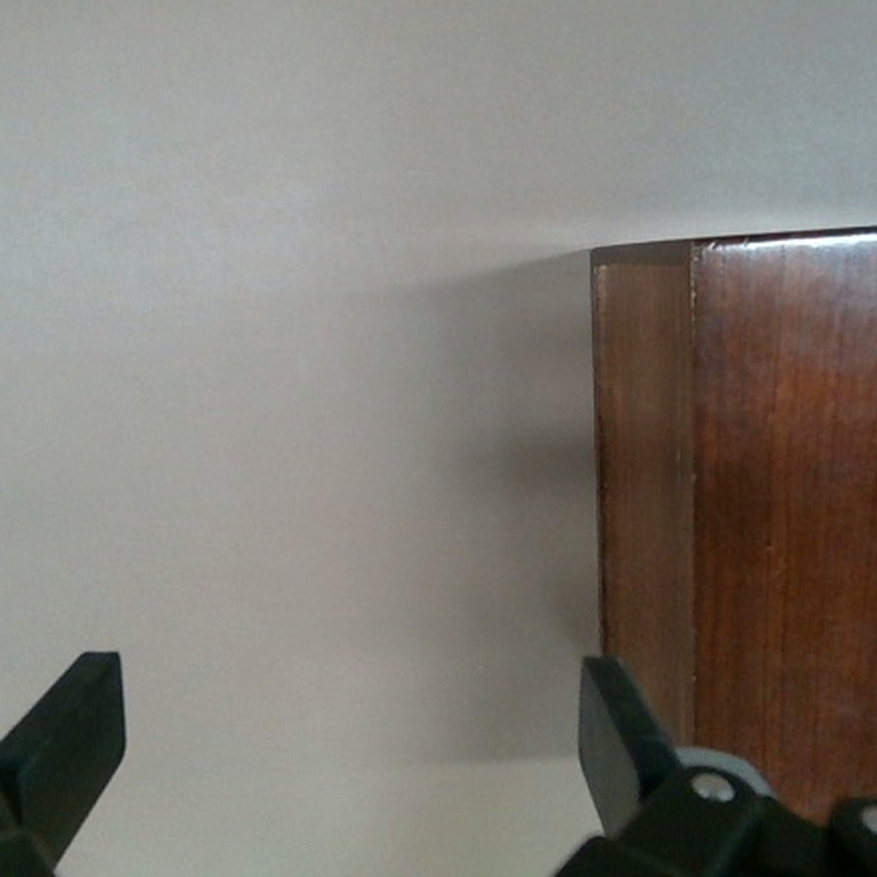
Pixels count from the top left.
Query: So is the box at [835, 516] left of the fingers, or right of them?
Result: right
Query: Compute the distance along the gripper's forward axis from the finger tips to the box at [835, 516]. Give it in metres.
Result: 0.213
